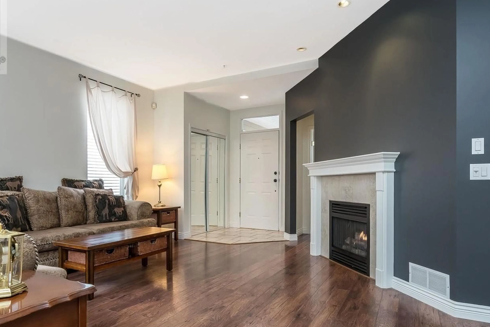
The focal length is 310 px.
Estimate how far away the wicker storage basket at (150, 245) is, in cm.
320.7
